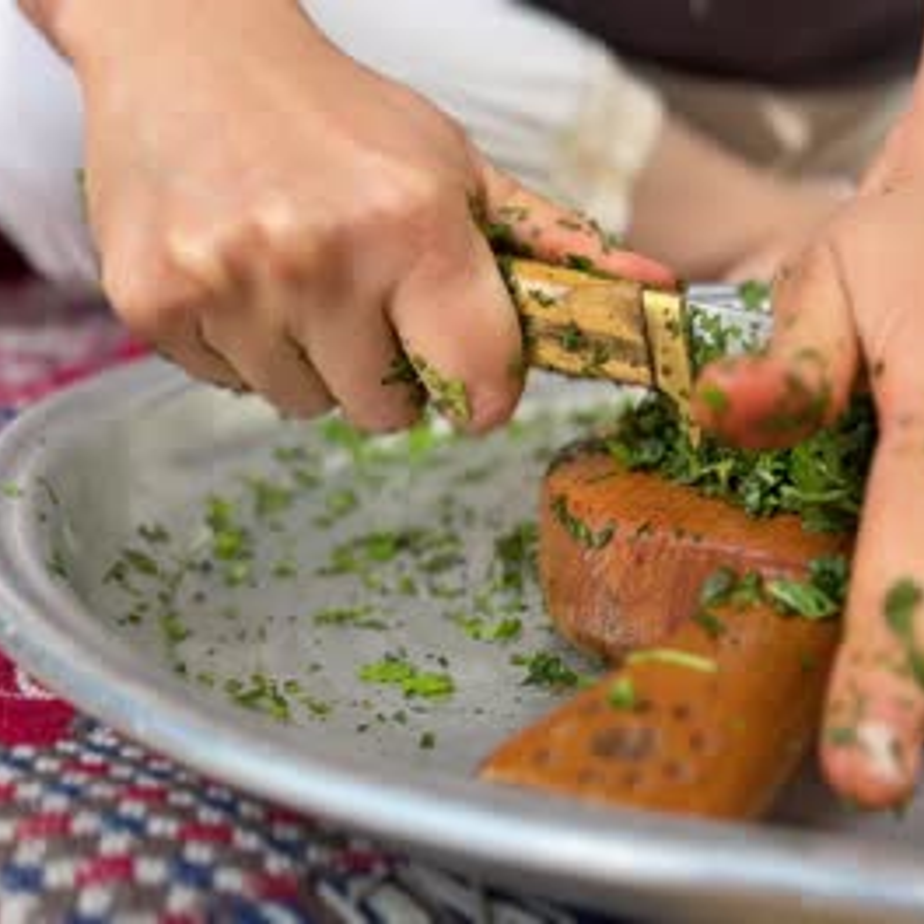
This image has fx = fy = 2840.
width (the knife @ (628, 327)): 23 mm
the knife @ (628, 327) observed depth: 639 mm
